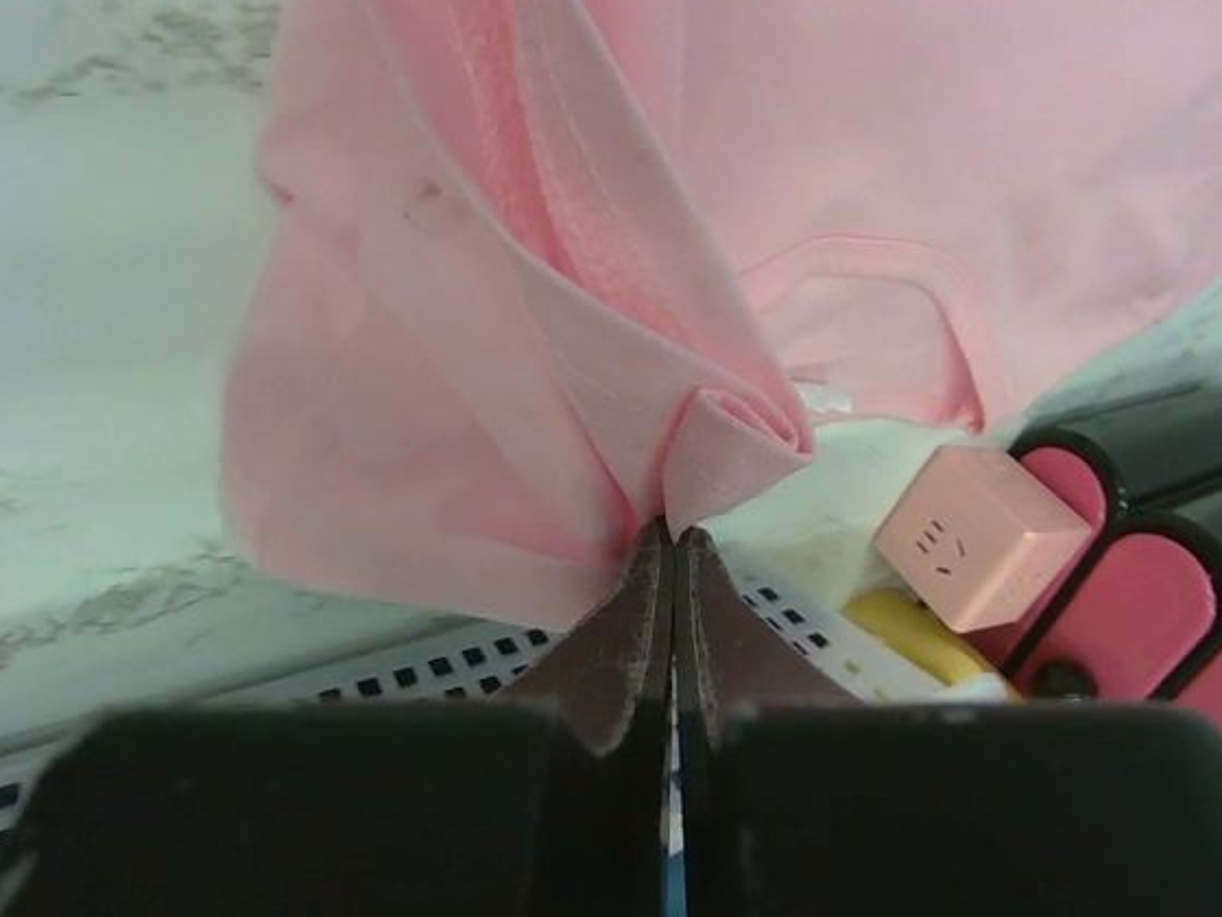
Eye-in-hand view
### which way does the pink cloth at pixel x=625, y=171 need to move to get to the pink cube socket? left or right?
right

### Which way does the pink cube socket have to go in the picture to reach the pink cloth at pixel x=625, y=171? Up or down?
up

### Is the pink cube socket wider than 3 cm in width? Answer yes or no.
Yes

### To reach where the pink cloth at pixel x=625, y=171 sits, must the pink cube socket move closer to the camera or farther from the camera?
closer

